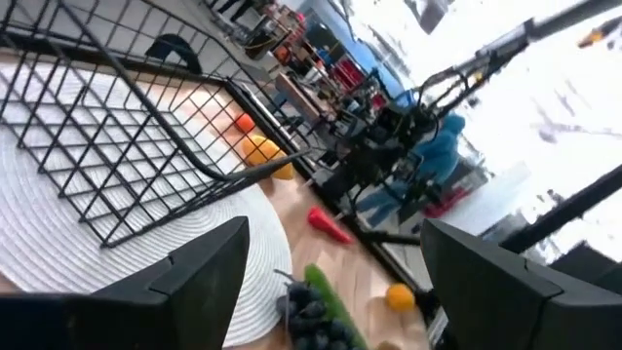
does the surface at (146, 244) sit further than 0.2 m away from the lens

yep

